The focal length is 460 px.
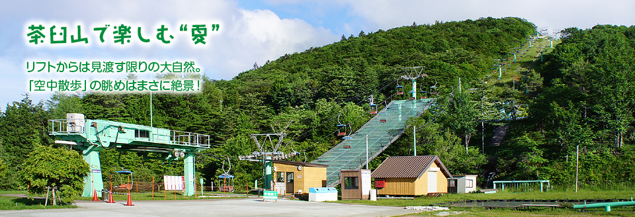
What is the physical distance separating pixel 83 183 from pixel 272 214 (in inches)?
378

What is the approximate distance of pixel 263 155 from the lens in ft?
117

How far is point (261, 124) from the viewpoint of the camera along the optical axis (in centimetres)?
5928

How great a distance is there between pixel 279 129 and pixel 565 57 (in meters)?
44.4

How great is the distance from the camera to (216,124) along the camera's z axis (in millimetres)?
59906

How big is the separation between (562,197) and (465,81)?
39707 millimetres

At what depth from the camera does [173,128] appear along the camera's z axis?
5975 centimetres

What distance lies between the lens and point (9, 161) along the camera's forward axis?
167 feet

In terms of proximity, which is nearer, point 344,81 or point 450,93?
point 450,93

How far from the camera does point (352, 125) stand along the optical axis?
52.3 m

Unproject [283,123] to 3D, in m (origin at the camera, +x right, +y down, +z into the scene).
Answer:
(-4.07, 1.78, 54.66)

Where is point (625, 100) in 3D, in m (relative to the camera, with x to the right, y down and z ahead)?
(25.33, -0.68, 37.62)

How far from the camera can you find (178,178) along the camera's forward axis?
28.1m

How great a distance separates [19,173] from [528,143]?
34.0m

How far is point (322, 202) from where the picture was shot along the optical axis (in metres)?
27.2

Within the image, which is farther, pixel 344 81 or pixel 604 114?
pixel 344 81

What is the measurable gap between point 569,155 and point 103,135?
34.0 m

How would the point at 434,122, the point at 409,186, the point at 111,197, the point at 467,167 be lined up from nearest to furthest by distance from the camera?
the point at 111,197, the point at 409,186, the point at 467,167, the point at 434,122

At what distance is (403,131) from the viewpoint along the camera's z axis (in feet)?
143

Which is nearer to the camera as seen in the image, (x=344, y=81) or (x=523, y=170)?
(x=523, y=170)

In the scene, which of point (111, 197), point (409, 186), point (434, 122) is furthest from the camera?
point (434, 122)

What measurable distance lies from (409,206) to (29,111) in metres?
57.8

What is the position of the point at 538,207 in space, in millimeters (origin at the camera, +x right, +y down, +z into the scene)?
(9232, 4138, 19141)
